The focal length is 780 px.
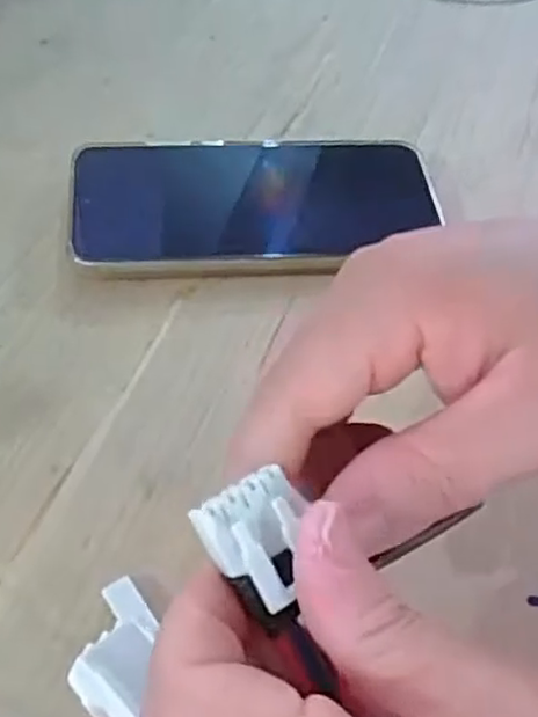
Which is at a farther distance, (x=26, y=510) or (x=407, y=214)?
(x=407, y=214)

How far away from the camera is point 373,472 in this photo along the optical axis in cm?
17.2

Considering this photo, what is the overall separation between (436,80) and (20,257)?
0.25 meters

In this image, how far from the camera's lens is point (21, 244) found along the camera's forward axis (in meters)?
0.33

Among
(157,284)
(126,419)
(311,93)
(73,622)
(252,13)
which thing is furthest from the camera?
(252,13)

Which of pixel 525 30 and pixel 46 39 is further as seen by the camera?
pixel 525 30

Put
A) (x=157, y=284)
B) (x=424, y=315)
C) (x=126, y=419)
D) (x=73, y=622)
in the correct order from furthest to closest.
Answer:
(x=157, y=284)
(x=126, y=419)
(x=73, y=622)
(x=424, y=315)

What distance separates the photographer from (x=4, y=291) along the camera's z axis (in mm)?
313

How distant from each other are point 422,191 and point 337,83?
0.09m

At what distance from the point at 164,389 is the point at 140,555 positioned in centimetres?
6.5

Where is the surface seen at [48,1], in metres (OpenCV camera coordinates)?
(-0.134, -0.216, 0.456)

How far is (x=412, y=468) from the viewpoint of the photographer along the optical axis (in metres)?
0.17

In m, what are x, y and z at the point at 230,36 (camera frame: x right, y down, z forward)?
(-0.022, -0.184, 0.438)

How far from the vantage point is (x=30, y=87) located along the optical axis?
39.4cm

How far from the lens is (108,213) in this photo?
1.096ft

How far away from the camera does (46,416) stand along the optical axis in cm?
28.1

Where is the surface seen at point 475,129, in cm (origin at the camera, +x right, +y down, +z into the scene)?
(10.4, -11.7, 40.4)

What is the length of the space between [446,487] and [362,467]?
0.02 meters

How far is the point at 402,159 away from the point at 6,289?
0.630ft

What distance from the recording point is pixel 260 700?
0.13 meters

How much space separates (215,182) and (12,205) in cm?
9.2

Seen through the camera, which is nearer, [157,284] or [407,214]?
[157,284]

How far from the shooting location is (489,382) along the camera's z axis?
171 mm
